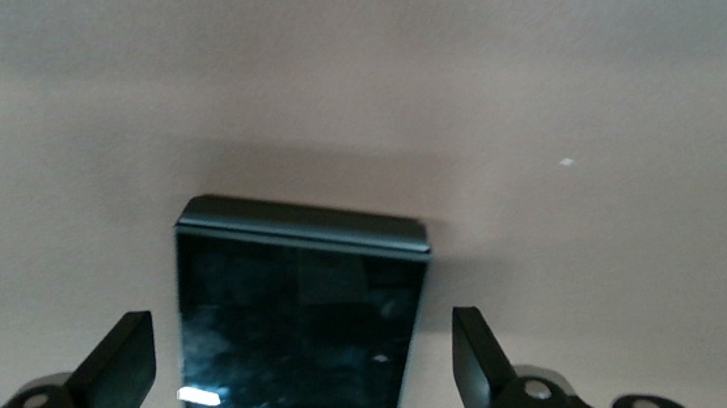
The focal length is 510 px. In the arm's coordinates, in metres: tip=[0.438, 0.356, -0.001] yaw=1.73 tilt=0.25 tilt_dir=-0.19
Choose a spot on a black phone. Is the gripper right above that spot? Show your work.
Black phone: at (301, 270)
Where the gripper would land: (303, 318)
Error right in the picture ≈ 0.002 m
Error up in the picture ≈ 0.027 m
Picture right, in the arm's axes = (cos(yaw), sin(yaw)) = (cos(1.73), sin(1.73)) = (-0.159, 0.987)
Picture up, in the arm's axes = (-sin(yaw), cos(yaw)) = (-0.987, -0.159)
Move = error right × picture right + error up × picture up = 0.002 × (-0.159, 0.987) + 0.027 × (-0.987, -0.159) = (-0.027, -0.002) m
Goal = tip + move = (0.438, 0.356) + (-0.027, -0.002) = (0.411, 0.354) m
Length of the move = √((-0.027)² + (-0.002)²) = 0.027 m
Lined up (within 0.02 m)? 0.027 ≥ 0.02, so no
